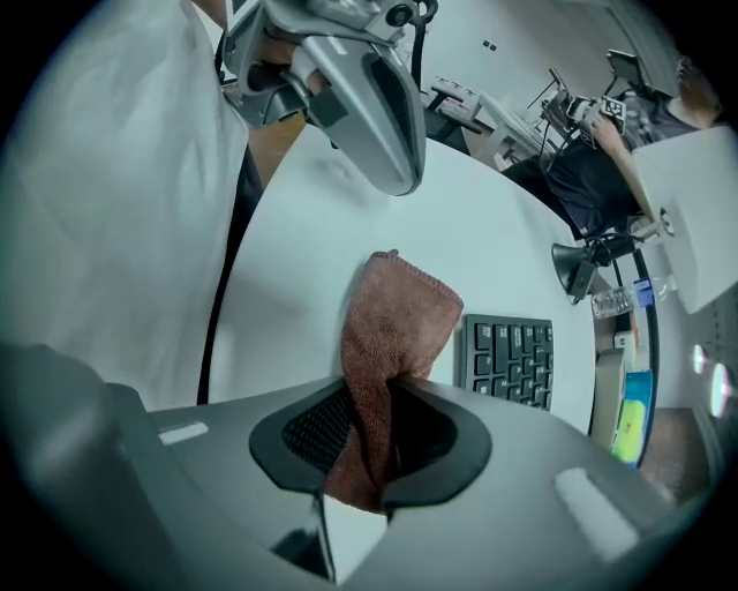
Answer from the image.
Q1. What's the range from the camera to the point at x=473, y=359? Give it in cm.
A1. About 11.5 cm.

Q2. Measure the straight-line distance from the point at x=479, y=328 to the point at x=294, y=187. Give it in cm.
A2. About 19.3 cm.

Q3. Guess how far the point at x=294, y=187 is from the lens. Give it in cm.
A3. About 13.3 cm.

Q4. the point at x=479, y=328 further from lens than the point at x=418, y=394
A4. Yes.

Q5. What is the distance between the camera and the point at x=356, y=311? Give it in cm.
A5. About 11.2 cm.

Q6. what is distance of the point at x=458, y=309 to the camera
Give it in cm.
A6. About 11.4 cm.

